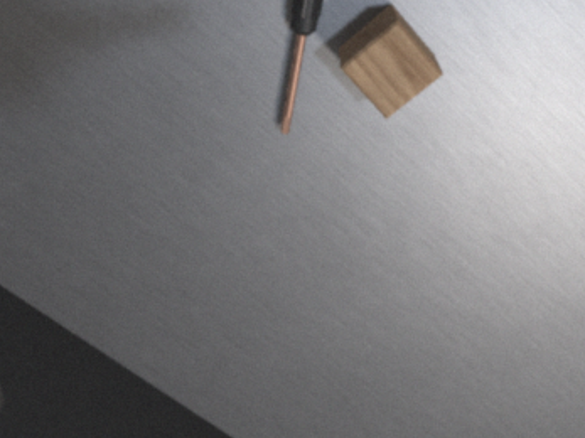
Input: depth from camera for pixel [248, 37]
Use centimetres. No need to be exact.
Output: 38 cm, roughly.
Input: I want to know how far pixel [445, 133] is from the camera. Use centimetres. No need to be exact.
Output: Estimated at 40 cm.
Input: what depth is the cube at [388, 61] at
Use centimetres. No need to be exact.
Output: The camera is 35 cm from the cube at [388, 61].
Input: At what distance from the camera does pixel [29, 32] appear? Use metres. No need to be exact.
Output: It's about 0.39 m away.
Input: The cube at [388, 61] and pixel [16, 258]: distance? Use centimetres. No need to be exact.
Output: Close to 26 cm.
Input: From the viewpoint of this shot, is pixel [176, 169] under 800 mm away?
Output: yes
